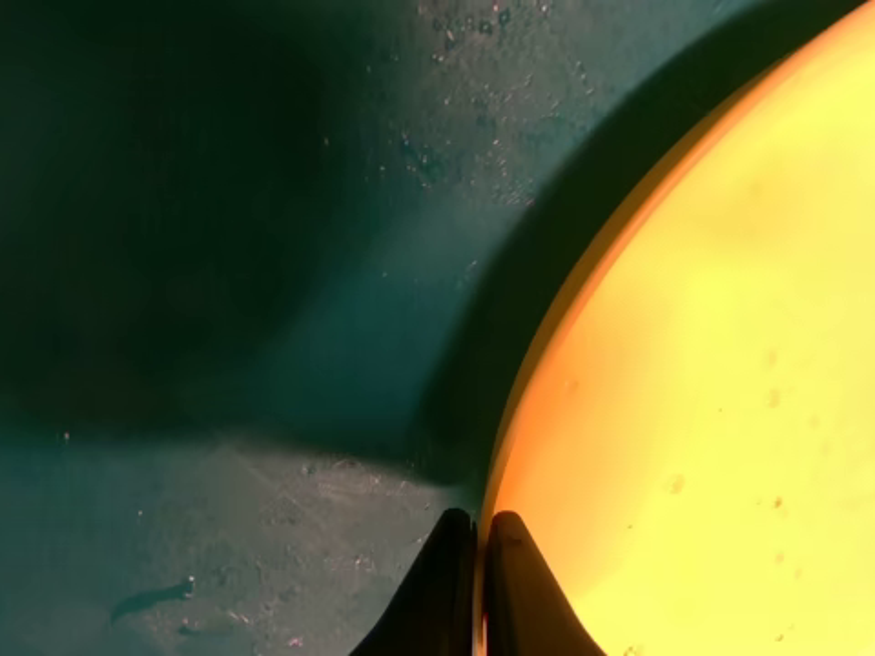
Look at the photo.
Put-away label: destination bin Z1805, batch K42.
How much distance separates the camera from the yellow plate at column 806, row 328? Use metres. 0.108 meters
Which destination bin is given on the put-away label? The destination bin is Z1805.
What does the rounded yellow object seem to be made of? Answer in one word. Plastic
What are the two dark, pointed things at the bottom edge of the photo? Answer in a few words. The gripper's fingers
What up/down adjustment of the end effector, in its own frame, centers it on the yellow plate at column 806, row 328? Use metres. Up 0.025 meters
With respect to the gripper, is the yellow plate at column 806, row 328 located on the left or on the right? Right
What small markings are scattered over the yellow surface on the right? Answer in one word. Specks
